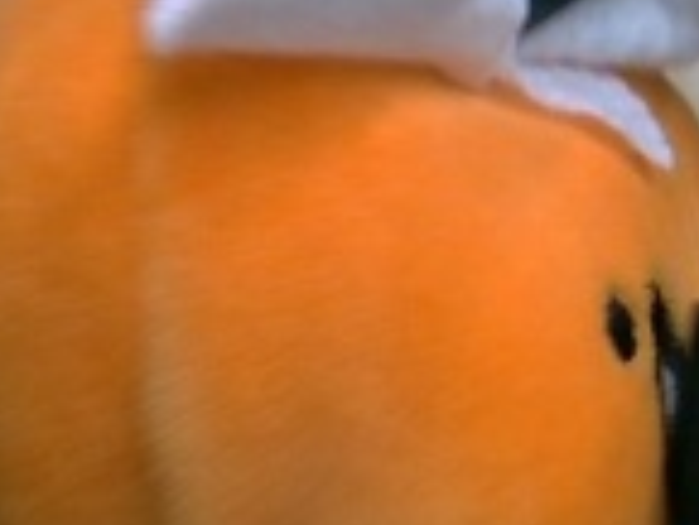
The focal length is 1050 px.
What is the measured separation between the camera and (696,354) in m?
0.096

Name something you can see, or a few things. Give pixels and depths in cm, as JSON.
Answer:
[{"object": "orange plush ball", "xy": [272, 440], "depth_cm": 8.2}]

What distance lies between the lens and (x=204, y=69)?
0.295 feet

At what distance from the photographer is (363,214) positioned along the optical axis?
0.087 m

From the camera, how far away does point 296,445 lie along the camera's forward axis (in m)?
0.082

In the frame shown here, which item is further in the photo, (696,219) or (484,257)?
(696,219)

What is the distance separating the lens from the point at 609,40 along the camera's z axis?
0.367 ft

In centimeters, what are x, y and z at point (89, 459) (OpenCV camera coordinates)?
(-1.9, 1.4, 7.4)

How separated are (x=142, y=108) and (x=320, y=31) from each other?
0.054 ft

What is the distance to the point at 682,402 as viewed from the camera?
3.81 inches

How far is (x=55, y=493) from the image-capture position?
74 millimetres

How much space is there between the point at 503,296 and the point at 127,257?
1.24 inches

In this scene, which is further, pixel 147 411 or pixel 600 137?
pixel 600 137

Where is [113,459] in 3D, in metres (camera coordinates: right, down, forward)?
(-0.018, 0.015, 0.078)

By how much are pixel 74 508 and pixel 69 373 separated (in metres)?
0.010

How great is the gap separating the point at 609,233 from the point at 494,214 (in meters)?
0.016

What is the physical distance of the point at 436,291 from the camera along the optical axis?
8.7 cm

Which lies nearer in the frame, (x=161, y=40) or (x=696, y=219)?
(x=161, y=40)
